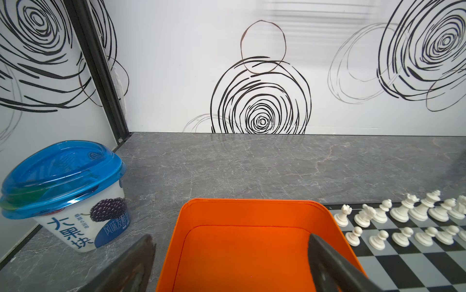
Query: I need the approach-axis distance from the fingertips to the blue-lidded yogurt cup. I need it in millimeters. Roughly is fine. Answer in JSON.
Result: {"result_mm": 57}
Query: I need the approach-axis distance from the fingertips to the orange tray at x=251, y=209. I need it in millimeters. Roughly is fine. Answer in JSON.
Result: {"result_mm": 100}
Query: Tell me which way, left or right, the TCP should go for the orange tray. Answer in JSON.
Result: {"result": "right"}
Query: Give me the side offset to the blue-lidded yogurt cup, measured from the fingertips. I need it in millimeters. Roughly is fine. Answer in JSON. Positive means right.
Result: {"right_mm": -155}
